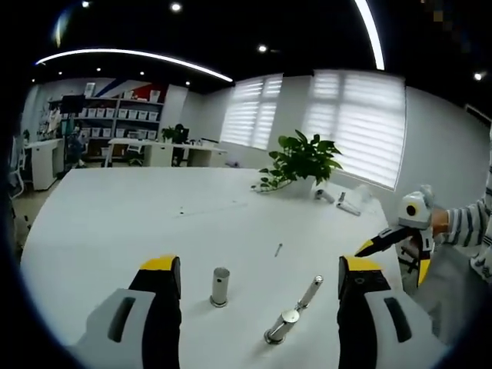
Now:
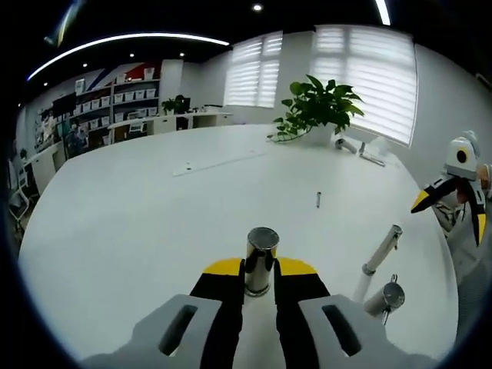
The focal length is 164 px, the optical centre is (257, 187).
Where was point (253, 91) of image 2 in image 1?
[249, 132]
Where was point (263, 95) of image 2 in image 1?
[258, 136]
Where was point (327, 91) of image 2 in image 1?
[312, 144]
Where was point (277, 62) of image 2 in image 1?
[274, 105]
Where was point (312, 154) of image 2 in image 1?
[288, 205]
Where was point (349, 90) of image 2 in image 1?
[331, 145]
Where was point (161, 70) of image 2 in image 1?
[166, 95]
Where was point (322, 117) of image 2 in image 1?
[303, 171]
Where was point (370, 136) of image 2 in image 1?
[356, 182]
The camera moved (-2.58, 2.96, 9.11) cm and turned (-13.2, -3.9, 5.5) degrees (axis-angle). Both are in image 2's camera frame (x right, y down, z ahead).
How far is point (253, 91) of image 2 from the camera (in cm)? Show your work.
In image 1: (249, 132)
Lens distortion: too large to triangulate
Estimated depth: about 299.1 cm
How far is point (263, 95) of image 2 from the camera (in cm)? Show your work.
In image 1: (258, 136)
Lens distortion: too large to triangulate
Estimated depth: about 286.8 cm
